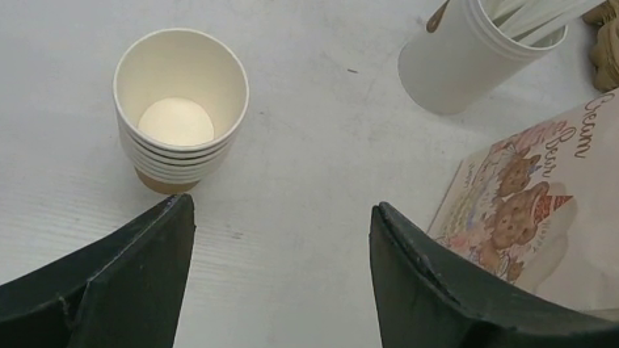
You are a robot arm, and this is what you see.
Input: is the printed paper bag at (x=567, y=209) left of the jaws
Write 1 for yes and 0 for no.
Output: 0
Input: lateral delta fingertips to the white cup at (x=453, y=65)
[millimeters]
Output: Roughly 160mm to the right for the white cup at (x=453, y=65).
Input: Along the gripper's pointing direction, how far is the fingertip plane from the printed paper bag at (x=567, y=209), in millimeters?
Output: Looks like 111mm.
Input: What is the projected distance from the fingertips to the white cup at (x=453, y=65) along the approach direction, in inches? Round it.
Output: Close to 13in.
